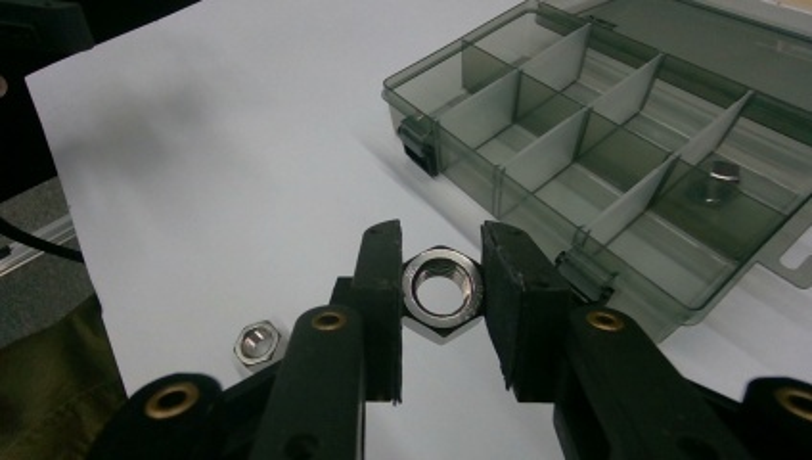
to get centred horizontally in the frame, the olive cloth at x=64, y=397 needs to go right.
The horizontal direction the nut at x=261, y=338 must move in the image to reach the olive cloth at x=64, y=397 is left.
